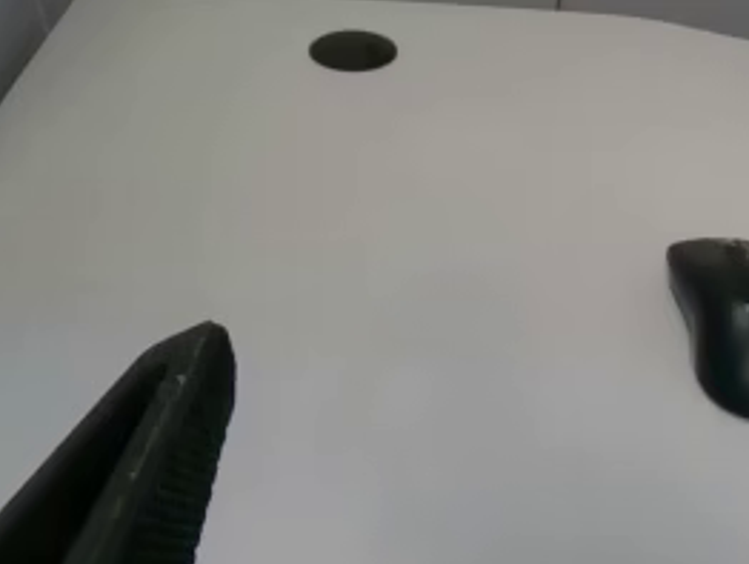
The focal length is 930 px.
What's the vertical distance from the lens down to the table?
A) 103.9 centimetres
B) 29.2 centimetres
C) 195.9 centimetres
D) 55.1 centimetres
B
